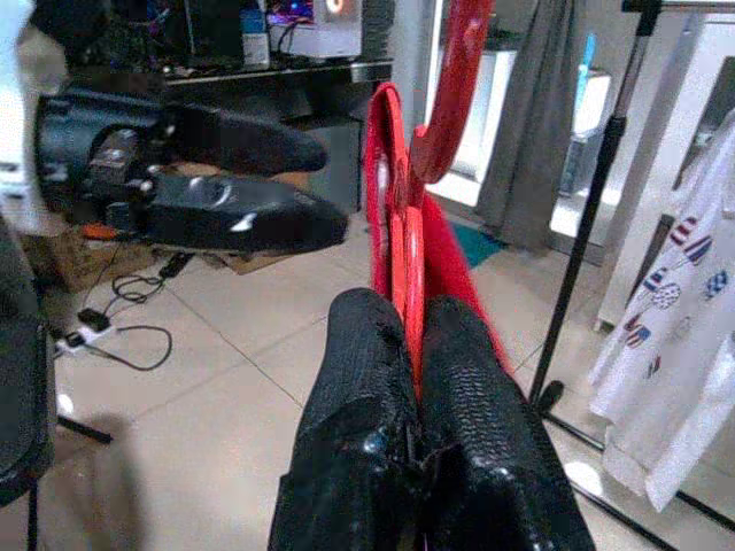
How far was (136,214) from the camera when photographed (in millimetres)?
149

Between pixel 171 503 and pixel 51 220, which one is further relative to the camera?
pixel 171 503

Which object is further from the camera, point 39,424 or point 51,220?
point 39,424

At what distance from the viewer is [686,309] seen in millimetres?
744

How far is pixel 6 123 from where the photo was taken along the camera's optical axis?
0.458 ft

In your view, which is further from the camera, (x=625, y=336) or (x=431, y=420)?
(x=625, y=336)

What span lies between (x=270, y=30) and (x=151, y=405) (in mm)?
1250

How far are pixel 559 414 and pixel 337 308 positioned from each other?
1155 millimetres

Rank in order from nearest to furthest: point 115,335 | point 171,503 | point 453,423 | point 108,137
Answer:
point 453,423 → point 108,137 → point 171,503 → point 115,335

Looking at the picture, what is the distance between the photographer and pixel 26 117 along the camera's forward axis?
14.2 centimetres

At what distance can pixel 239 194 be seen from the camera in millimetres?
142

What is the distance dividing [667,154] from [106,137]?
48.90 inches

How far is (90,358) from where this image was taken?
4.108 ft

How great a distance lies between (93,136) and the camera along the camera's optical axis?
0.149m

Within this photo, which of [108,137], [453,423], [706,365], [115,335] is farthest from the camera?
[115,335]

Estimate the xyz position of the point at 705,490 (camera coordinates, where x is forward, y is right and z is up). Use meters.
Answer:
(0.941, 0.685, -0.444)

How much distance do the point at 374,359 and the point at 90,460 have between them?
1.168 m

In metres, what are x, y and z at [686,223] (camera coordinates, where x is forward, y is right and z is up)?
(0.744, 0.514, 0.078)

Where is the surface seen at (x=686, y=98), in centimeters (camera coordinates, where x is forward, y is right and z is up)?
(103.1, 71.2, 38.8)

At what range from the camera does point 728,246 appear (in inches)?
26.62

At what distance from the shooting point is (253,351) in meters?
1.266

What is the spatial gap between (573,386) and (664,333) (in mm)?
426

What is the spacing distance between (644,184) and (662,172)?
2.05 inches
